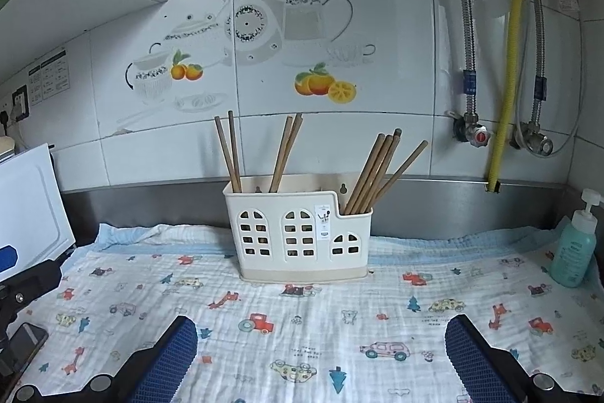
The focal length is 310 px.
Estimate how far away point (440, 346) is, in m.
0.323
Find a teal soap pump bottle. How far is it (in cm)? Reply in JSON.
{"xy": [577, 240], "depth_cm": 35.8}
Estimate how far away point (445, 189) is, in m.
0.502
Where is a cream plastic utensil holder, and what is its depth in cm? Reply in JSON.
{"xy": [293, 235], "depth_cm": 40.8}
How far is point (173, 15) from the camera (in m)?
0.402
